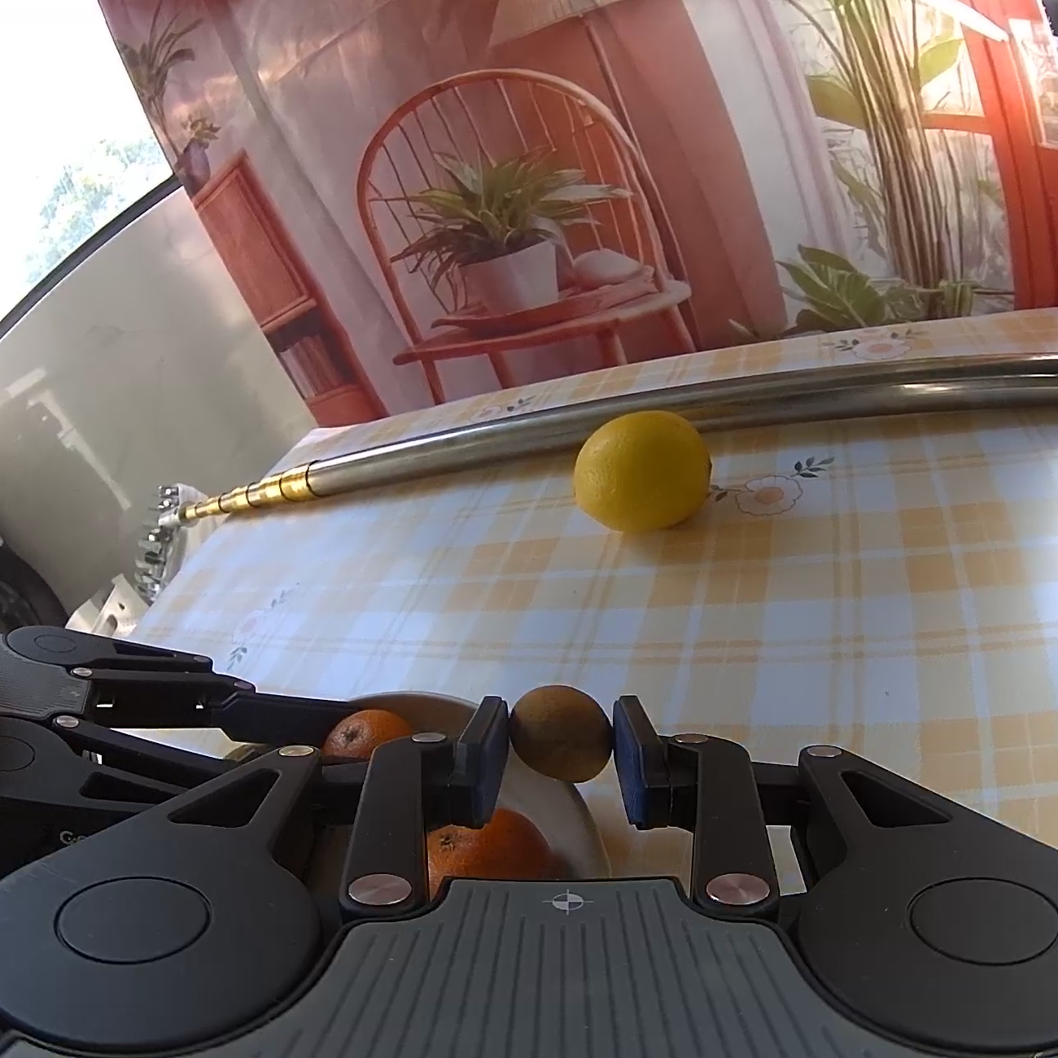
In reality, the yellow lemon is 0.06 m wide.
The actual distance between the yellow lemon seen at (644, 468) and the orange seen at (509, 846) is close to 0.16 m.
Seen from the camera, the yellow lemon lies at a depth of 0.25 m.
